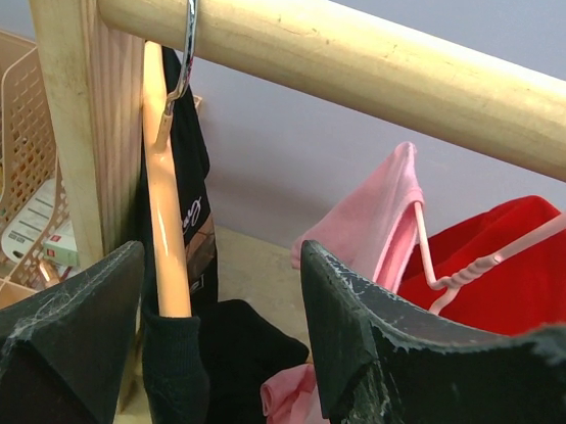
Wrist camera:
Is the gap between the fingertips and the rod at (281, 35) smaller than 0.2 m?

yes

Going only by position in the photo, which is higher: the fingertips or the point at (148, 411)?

the fingertips

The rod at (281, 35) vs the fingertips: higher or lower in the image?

higher

